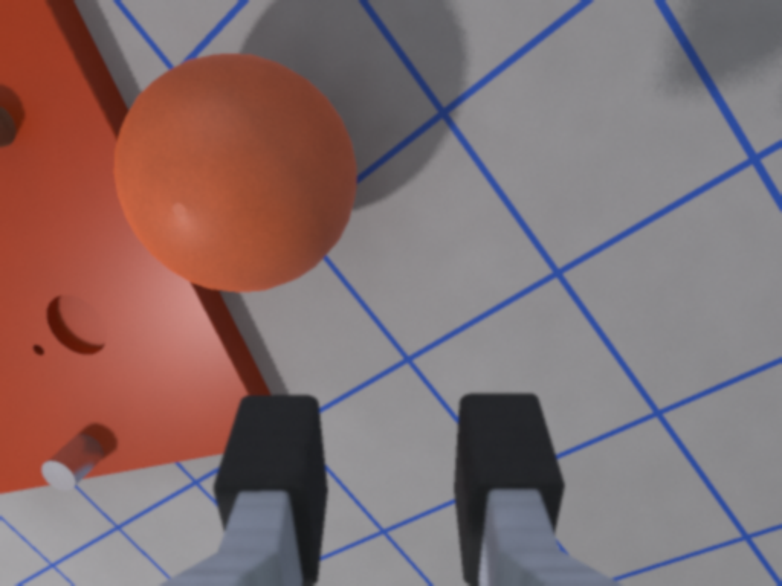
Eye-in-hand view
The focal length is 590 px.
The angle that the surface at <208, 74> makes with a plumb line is 27 degrees.
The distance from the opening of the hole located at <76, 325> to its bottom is 0.4 centimetres.
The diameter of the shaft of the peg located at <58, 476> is 1.3 centimetres.
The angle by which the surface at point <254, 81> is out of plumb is 24 degrees.
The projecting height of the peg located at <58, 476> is 1.6 centimetres.
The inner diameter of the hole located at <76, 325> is 2.3 centimetres.
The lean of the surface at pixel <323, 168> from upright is 24 degrees.
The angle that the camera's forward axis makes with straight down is 28 degrees.
